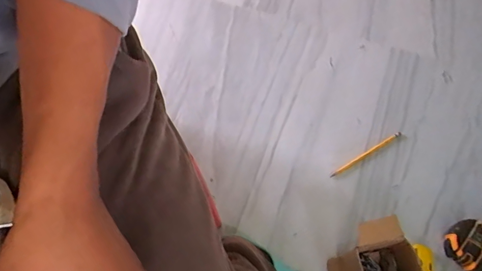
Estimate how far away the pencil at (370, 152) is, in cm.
83.0
